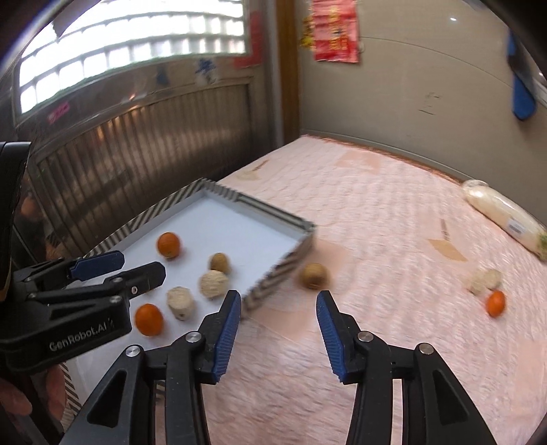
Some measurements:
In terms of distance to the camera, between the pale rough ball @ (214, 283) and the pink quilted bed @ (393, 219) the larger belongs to the pink quilted bed.
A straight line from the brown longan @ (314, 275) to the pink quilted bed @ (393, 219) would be 7.3 inches long.
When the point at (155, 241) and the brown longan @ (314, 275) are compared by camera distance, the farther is the point at (155, 241).
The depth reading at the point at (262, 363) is 6.2 inches.
